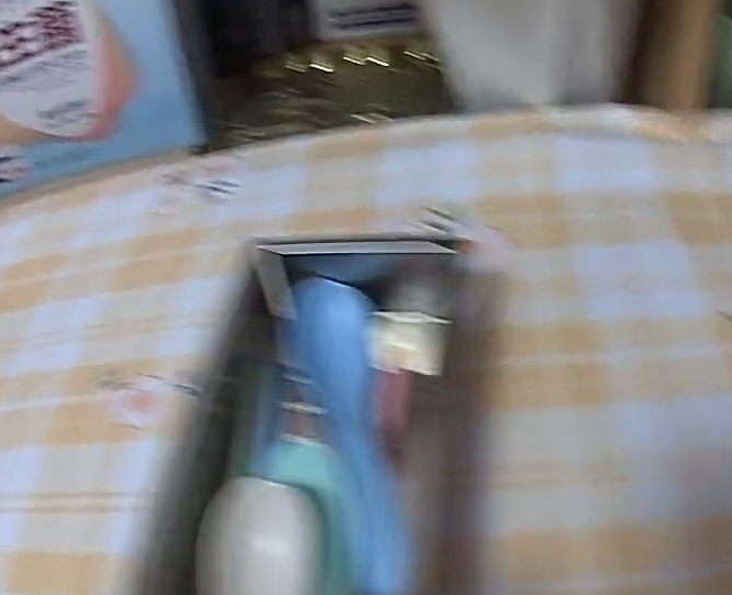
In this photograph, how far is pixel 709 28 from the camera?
352 millimetres

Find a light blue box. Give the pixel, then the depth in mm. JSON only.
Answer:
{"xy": [46, 53], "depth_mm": 482}

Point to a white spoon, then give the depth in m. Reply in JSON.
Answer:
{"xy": [255, 548], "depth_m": 0.210}

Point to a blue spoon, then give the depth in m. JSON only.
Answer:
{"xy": [353, 405], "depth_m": 0.260}

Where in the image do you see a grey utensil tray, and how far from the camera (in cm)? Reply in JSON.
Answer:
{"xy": [466, 482], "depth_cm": 24.2}

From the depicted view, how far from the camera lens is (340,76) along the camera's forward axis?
23.45 inches

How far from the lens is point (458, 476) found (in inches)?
9.64

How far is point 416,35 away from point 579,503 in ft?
1.70

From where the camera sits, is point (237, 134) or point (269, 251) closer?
point (269, 251)

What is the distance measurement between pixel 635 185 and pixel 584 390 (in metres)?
0.16

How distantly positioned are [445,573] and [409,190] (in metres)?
0.23

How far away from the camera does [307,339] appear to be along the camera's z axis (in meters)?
0.29

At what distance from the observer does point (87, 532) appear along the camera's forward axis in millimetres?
256

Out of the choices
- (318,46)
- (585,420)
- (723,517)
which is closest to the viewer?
(723,517)

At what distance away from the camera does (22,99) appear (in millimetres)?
508

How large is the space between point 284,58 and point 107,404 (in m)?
0.42

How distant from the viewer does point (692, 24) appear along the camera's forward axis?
13.91 inches

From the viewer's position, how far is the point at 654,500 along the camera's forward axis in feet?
0.72

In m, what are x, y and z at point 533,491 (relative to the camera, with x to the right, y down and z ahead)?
(0.060, 0.070, 0.234)

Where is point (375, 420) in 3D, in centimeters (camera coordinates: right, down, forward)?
(0.3, 4.6, 25.4)

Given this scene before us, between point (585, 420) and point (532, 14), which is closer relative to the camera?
point (585, 420)
